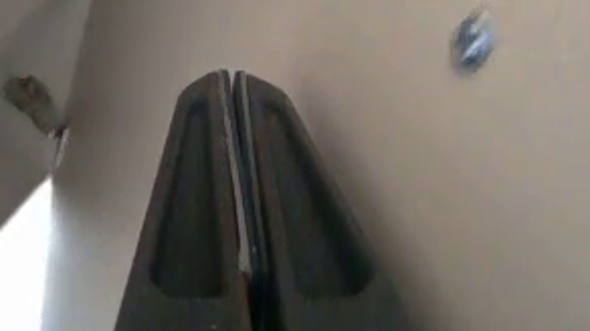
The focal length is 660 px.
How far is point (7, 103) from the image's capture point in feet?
1.908

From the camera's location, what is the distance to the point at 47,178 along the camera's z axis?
0.632 meters

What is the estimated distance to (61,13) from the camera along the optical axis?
49.4 cm

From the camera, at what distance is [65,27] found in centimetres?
50.5

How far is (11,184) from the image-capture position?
60.9cm

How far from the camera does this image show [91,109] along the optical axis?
46.2 cm

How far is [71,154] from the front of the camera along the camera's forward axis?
0.538m

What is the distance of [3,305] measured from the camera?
0.688 metres

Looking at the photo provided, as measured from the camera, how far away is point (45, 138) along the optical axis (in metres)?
0.598
